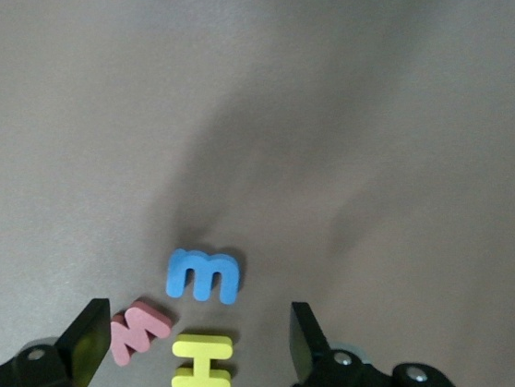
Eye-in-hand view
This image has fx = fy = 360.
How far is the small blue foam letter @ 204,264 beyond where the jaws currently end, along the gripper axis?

1.8 cm

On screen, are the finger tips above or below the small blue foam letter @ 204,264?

below

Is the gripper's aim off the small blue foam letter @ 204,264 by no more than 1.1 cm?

no

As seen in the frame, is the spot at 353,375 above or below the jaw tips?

below

